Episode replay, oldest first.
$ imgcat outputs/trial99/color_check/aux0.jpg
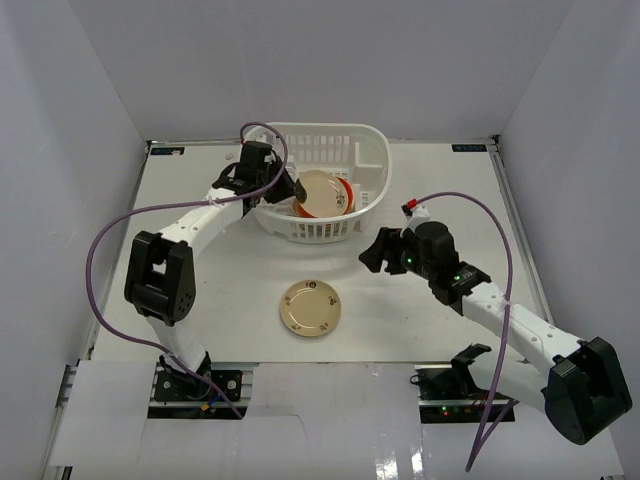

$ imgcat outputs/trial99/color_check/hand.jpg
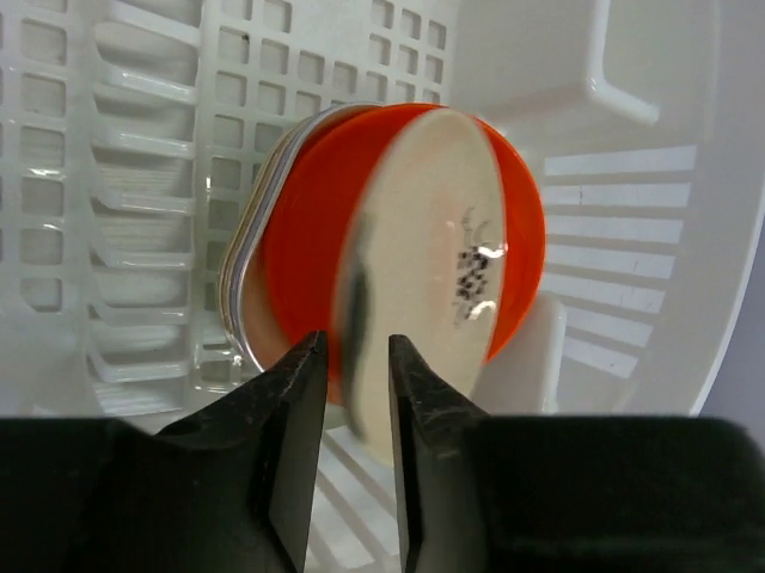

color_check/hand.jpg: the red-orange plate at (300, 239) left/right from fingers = left 0.026 m
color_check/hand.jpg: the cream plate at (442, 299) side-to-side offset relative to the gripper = right 0.040 m
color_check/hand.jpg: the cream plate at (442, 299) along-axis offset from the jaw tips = 0.068 m
